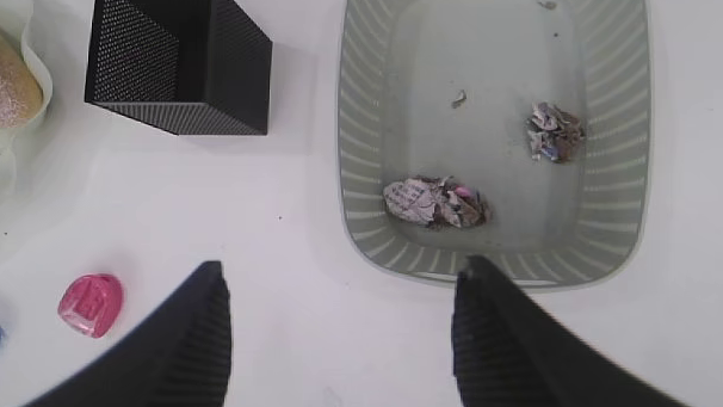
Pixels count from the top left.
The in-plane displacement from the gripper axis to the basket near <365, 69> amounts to 22 mm to the right and 32 mm down.
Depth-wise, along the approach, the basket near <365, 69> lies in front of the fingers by 257 mm.
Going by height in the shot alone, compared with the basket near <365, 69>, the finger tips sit lower.
